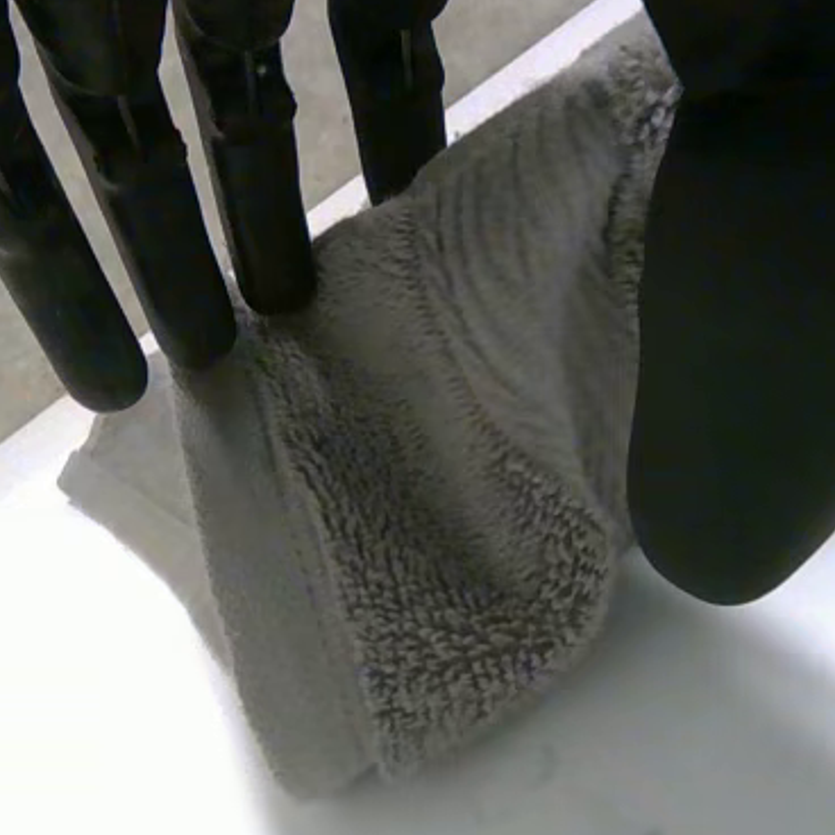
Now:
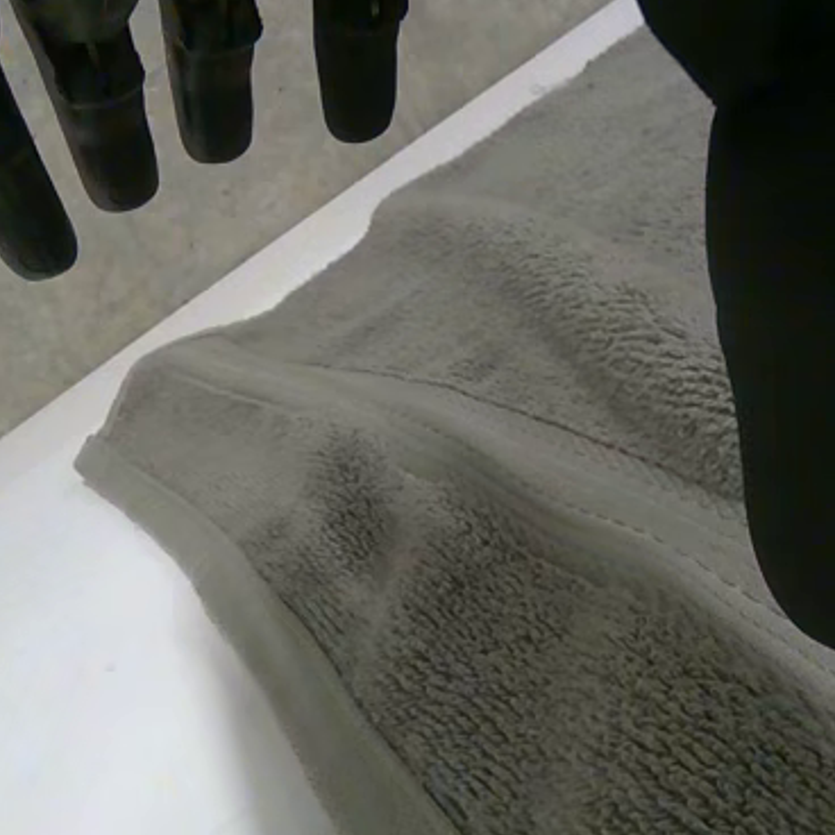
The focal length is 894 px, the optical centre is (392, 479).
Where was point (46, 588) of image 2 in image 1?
[33, 614]
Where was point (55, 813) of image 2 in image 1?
out of view
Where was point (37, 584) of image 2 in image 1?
[24, 609]
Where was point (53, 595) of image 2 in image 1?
[40, 622]
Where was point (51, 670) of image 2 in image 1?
[36, 707]
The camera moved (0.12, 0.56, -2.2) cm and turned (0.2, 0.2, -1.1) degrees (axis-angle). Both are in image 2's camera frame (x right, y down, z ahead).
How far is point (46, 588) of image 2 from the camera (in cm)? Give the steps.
In image 1: (33, 614)
Lens distortion: small
Without the rotation = (33, 614) rotated by (-0.2, -0.2, 1.1) degrees = (27, 610)
Shift in y = 610 − 588 = 22 px
Pixels from centre = 610 − 479 = 131 px
Depth = (focal length × move down − pixels from centre × move ahead) ÷ shift = (894 × 0.56 − 131 × (-2.2)) ÷ 22 = (500.64 − (-288.2)) ÷ 22 = 788.84 ÷ 22 = 35.9 cm
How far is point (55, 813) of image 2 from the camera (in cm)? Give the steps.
In image 1: out of view, so can't triangulate
Depth ≈ 23.0 cm
